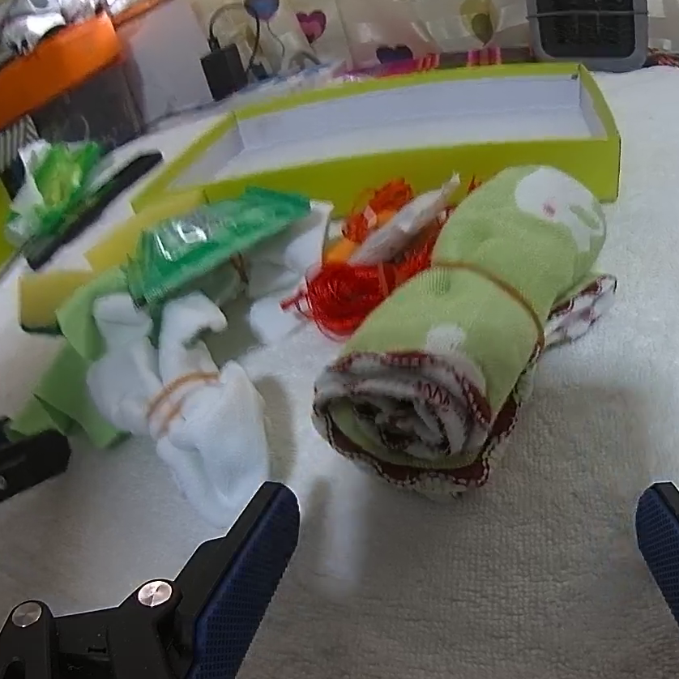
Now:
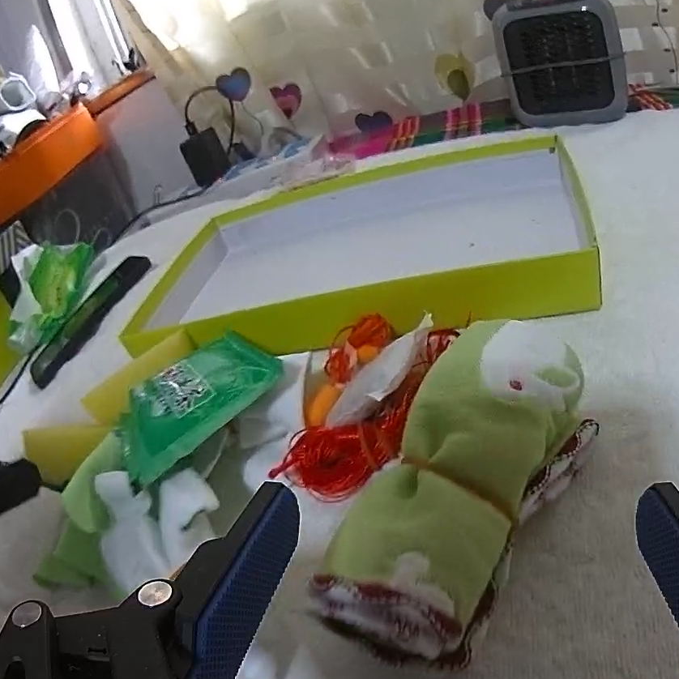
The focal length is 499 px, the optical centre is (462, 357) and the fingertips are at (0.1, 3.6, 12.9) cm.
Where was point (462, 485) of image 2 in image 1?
[496, 283]
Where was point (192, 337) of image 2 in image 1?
[208, 197]
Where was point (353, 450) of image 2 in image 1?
[371, 289]
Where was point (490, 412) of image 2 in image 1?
[526, 224]
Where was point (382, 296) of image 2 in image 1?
[409, 162]
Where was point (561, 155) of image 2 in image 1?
[582, 79]
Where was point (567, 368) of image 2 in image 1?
[594, 213]
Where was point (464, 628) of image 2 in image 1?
[489, 427]
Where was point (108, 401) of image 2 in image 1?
[114, 249]
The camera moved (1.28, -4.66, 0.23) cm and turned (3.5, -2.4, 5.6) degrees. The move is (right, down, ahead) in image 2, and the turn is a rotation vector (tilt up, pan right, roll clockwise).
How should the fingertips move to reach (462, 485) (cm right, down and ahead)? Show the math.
Match in image 1: (496, 283)
Lens distortion: small
Without the rotation = (496, 283) rotated by (-3.5, 2.4, -5.6) degrees = (511, 310)
Disparity in y = 310 - 485 = -175 px
Pixels from centre = 310 - 357 = -47 px
Depth = (focal length * move down - pixels from centre * move ahead) / disparity = (499 * (-4.66) - (-47) * 0.23) / (-175) = (-2325.34 - (-10.81)) / (-175) = -2314.53 / (-175) = 13.2 cm
Right of the camera = (x - centre x) * depth / focal length = (462 - 462) * 13.2 / 499 = 0.0 cm
Down from the camera = (y - centre y) * depth / focal length = (485 - 357) * 13.2 / 499 = 3.4 cm
Offset = (right, down, depth) - fingertips = (0.0, 3.4, 13.2) - (0.1, 3.6, 12.9) = (-0.1, -0.2, 0.3) cm
Between the fingers? yes
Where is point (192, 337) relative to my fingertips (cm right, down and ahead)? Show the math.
Match in image 1: (208, 197)
Lens distortion: too large to triangulate
Depth: about 24.4 cm
Right of the camera: about -14.7 cm
Down from the camera: about -1.1 cm
Offset = (right, down, depth) - fingertips = (-14.7, -1.1, 24.4) - (0.1, 3.6, 12.9) = (-14.8, -4.7, 11.5) cm
Between the fingers? no
